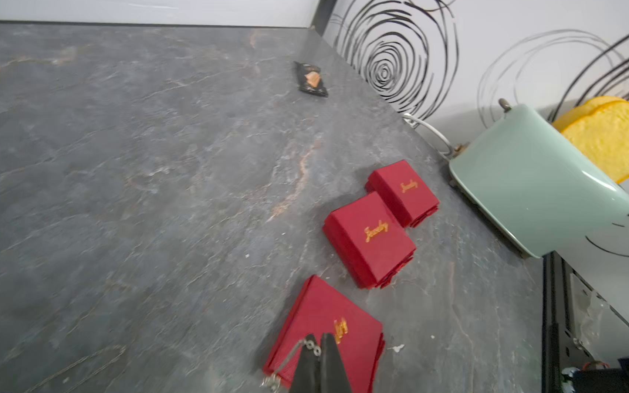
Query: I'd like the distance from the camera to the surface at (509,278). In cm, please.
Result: 41.0
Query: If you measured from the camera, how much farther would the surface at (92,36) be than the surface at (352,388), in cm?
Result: 11.1
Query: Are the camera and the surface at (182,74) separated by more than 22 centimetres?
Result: yes
